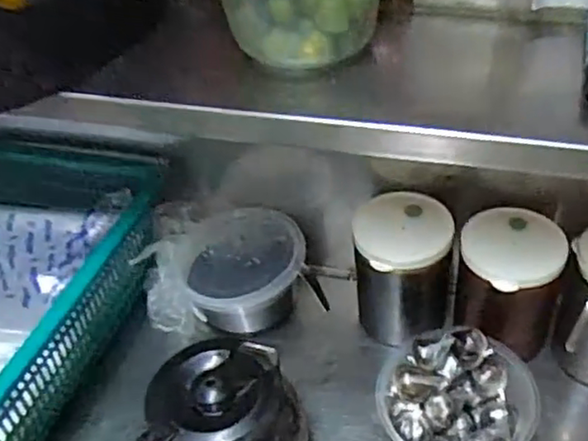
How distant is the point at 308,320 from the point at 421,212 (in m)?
0.195

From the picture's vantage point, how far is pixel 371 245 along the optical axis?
61.6 cm

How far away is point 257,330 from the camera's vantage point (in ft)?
2.398

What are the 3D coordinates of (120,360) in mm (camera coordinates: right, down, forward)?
(-187, 153, 717)

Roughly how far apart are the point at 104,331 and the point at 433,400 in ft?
1.177

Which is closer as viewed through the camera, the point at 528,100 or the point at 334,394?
the point at 528,100

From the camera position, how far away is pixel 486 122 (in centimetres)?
55.3

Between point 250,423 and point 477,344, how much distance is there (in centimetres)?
21.2

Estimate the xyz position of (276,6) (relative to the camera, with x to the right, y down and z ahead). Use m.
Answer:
(-0.012, -0.154, 0.467)

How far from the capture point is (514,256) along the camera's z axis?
0.589 metres

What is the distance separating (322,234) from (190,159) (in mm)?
189

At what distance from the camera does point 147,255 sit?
74.2 centimetres

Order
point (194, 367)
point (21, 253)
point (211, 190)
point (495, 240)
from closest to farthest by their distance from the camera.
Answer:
1. point (194, 367)
2. point (495, 240)
3. point (21, 253)
4. point (211, 190)

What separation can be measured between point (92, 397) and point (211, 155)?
304mm

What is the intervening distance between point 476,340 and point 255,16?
33.2 centimetres

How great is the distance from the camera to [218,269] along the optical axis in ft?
2.335

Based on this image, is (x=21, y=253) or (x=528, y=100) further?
(x=21, y=253)

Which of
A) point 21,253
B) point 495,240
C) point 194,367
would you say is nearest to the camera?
point 194,367

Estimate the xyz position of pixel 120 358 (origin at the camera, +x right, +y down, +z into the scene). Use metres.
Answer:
(-0.187, 0.151, 0.718)

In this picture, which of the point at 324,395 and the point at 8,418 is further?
the point at 324,395

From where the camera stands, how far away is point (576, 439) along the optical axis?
1.955 ft

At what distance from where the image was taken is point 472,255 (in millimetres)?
591

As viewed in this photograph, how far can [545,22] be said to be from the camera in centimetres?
50.3
